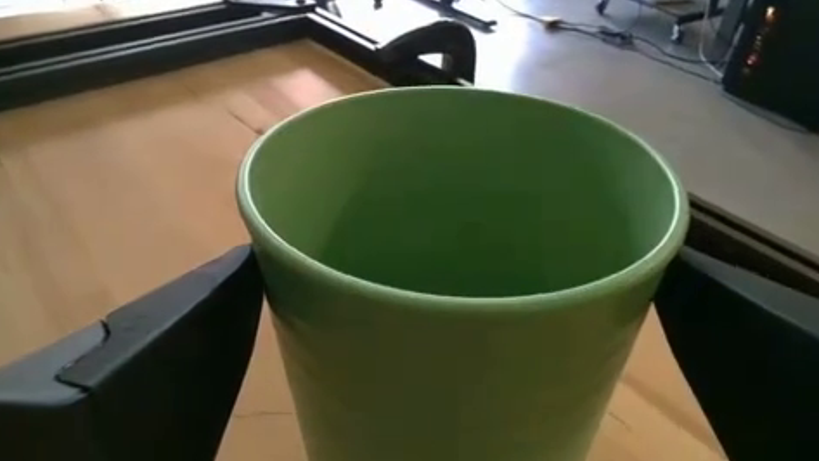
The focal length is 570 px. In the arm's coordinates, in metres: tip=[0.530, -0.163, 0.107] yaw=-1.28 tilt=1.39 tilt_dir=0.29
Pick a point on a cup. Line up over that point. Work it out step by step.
Cup: pixel (459, 257)
Spot straight below the gripper: below the image
Gap right in the image ~ 0.002 m
Gap up in the image ~ 0.032 m
Image right, in the arm's axes = (cos(yaw), sin(yaw)) = (cos(-1.28), sin(-1.28)) = (0.287, -0.958)
Image up, in the arm's axes = (-sin(yaw), cos(yaw)) = (0.958, 0.287)
Move = gap right * image right + gap up * image up = 0.002 * (0.287, -0.958) + 0.032 * (0.958, 0.287) = (0.031, 0.007) m
New position = tip + move = (0.530, -0.163) + (0.031, 0.007) = (0.561, -0.156) m
Length of the move = sqrt(0.031**2 + 0.007**2) = 0.032 m
Lined up to begin with (within 0.02 m)? 0.032 >= 0.02, so no
